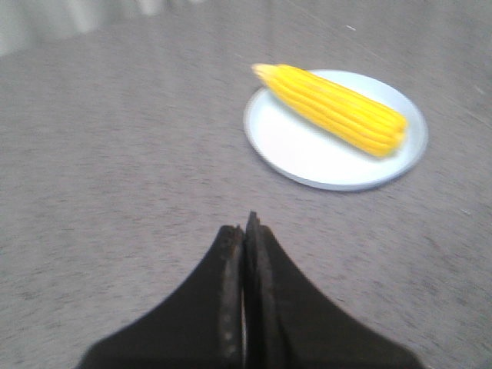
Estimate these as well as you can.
(1) Report x, y, z in meters for the corn, relative to the camera, with axes x right, y up, z backward.
Solution: (0.106, 0.047, -0.364)
